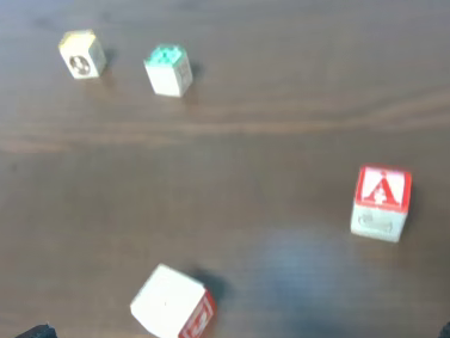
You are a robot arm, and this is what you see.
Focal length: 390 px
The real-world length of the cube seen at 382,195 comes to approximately 43 mm.
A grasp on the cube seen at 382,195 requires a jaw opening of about 30 mm.
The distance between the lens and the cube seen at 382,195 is 224 mm.
